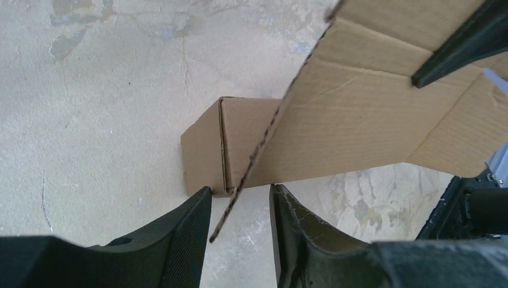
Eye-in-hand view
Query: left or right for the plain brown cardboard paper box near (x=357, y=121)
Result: right
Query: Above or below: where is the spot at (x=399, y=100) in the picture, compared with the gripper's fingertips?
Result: above
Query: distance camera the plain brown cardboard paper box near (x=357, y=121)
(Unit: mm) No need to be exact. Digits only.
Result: 137
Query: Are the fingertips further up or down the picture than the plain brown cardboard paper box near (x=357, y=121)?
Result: down
